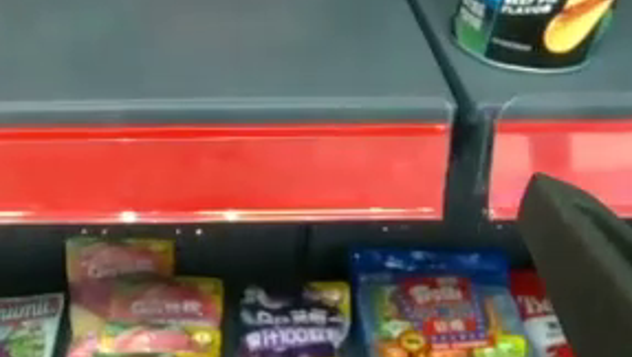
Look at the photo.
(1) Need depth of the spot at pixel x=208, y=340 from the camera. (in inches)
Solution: 26.0 in
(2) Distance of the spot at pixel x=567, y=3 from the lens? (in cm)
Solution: 31.9 cm
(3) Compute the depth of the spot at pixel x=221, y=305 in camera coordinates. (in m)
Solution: 0.712 m
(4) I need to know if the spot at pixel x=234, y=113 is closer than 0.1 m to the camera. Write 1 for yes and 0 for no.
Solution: 0
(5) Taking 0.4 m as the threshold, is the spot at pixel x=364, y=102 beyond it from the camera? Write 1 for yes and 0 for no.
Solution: 0
